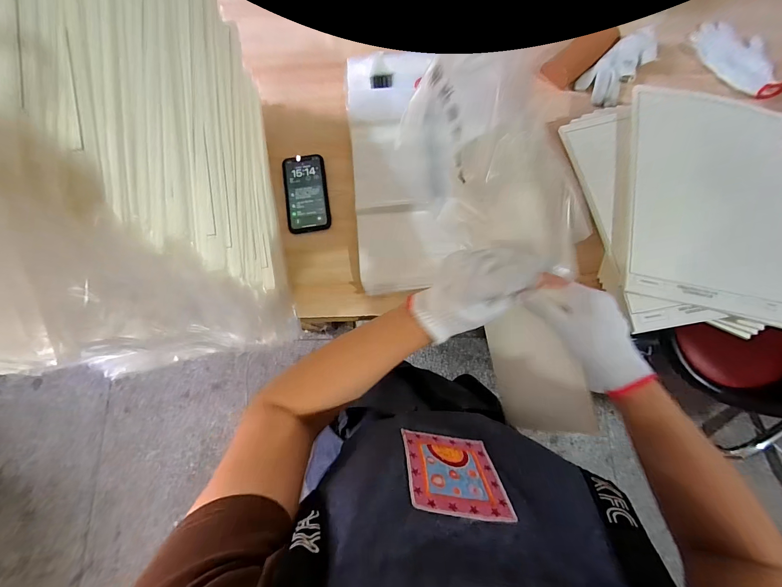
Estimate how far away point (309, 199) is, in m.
0.605
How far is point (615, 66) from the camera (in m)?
0.623
